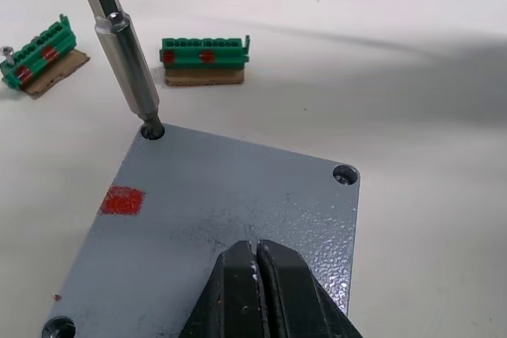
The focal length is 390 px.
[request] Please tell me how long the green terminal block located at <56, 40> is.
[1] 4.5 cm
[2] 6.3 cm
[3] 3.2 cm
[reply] 1
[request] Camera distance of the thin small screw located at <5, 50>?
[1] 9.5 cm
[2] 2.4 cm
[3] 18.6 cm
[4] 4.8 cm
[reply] 3
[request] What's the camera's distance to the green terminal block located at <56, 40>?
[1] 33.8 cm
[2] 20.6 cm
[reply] 2
